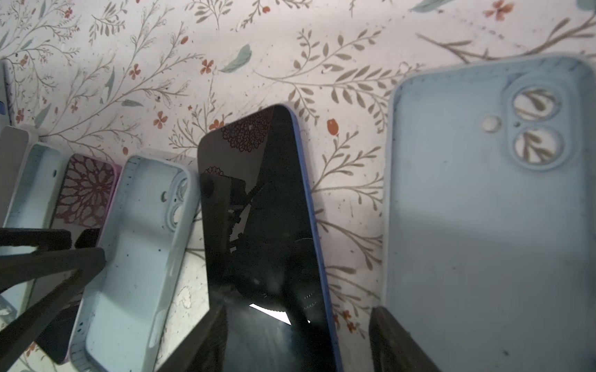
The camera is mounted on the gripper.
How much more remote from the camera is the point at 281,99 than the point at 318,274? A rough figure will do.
about 0.03 m
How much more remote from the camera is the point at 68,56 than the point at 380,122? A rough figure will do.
about 0.13 m
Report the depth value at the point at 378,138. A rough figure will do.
about 0.12 m
